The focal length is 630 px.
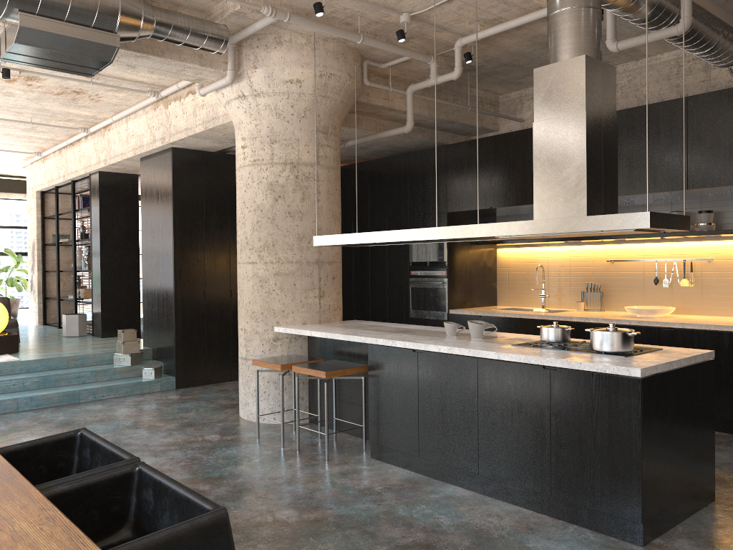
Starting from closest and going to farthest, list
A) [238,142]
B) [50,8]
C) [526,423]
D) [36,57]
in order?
1. [526,423]
2. [50,8]
3. [36,57]
4. [238,142]

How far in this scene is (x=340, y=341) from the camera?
5.77 meters

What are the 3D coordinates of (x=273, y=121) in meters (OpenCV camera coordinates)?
(-0.89, -1.47, 6.07)

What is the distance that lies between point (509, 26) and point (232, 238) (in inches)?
175

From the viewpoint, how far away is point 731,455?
4.96 meters

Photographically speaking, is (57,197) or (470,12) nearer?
(470,12)

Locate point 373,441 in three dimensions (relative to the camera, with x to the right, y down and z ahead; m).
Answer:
(0.05, 1.30, 4.95)

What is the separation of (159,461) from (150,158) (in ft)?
15.4

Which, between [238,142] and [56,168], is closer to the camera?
[238,142]

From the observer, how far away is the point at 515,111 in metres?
8.39

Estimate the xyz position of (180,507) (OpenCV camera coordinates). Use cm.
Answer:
(-65, 81, 220)

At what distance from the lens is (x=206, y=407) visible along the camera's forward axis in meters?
6.86

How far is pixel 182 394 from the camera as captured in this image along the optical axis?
7.62 m

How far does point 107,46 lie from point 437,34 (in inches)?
124

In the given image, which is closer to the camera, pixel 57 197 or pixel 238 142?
pixel 238 142

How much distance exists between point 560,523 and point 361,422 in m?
2.23

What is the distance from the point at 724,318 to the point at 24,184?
1417 cm

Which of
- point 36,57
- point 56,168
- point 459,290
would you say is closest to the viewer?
point 36,57

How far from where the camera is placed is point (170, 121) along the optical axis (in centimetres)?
760

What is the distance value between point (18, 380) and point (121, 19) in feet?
14.6

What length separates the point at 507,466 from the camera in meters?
4.00

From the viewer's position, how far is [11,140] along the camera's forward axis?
10456 millimetres

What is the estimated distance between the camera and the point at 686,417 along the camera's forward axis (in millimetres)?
3728
